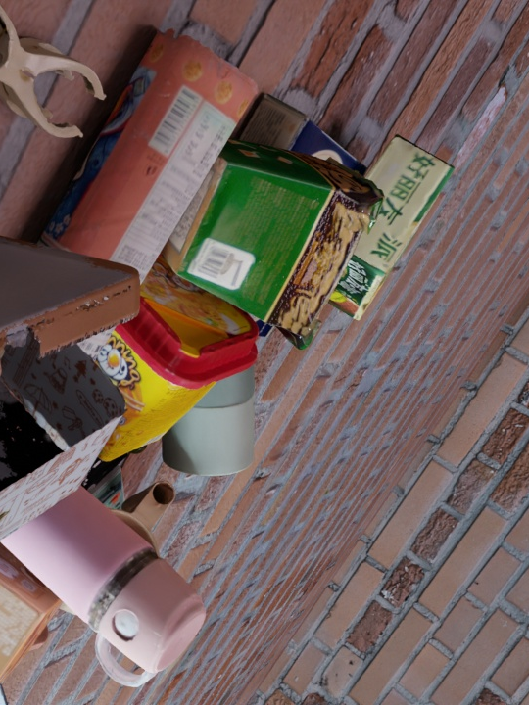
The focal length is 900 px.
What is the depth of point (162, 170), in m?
0.503
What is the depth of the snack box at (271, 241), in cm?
59.9
